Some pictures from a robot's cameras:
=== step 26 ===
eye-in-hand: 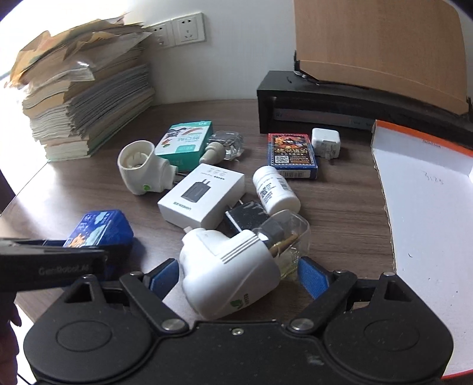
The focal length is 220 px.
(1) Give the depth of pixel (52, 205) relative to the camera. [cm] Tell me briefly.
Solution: 28.0 centimetres or so.
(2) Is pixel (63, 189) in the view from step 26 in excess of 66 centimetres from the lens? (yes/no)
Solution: No.
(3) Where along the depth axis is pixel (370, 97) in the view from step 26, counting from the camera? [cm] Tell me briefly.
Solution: Roughly 28.6 centimetres.
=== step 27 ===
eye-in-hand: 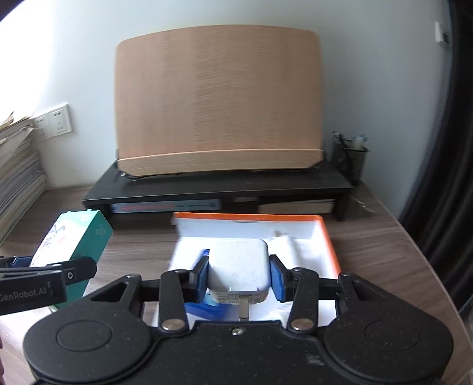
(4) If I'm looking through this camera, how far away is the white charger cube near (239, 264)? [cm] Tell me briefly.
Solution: 12.6 centimetres from the camera.
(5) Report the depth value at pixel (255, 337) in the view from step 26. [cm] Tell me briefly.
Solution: 5.2 centimetres.
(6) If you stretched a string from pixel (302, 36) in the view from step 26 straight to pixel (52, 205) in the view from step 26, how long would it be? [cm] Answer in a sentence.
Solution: The distance is about 52.3 centimetres.
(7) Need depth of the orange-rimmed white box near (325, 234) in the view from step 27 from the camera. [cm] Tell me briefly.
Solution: Roughly 29.7 centimetres.
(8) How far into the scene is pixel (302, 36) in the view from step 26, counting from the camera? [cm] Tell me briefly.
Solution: Roughly 28.7 centimetres.
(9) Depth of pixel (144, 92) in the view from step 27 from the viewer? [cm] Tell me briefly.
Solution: Roughly 33.5 centimetres from the viewpoint.
